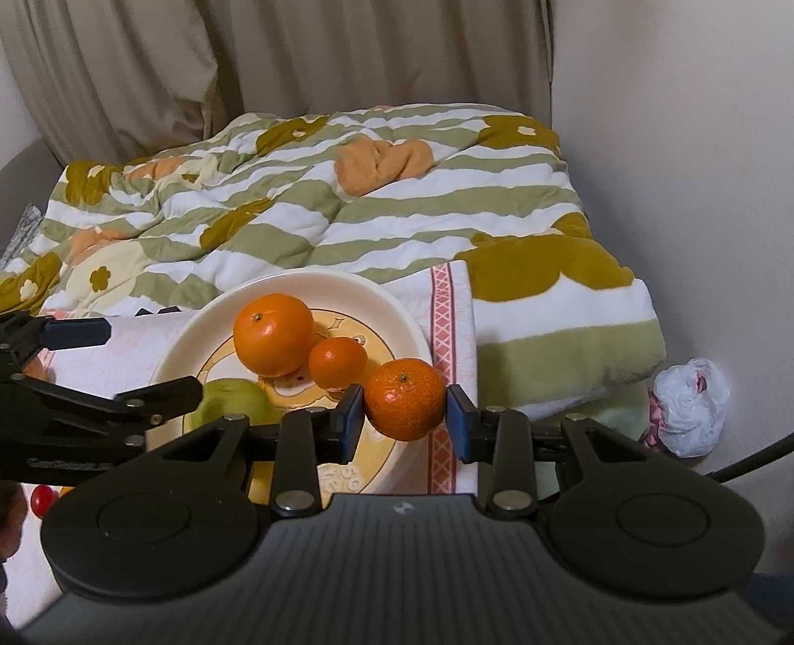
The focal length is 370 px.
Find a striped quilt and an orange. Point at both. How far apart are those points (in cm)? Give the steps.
Striped quilt: at (381, 193), depth ≈ 74.1 cm
Orange: at (274, 330), depth ≈ 22.4 cm
Gap in the image plane ≈ 24.8 cm
Depth gap = 74.1 − 22.4 = 51.7 cm
Total distance = √(gap in the image plane² + depth gap²) = √(24.8² + 51.7²) = 57.3 cm
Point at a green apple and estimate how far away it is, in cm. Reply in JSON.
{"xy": [224, 395], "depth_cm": 18.8}
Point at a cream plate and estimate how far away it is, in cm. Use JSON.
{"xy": [348, 305], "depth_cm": 27.0}
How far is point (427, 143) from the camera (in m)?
0.785
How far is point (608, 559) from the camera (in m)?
0.038
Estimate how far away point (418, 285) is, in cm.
31.7
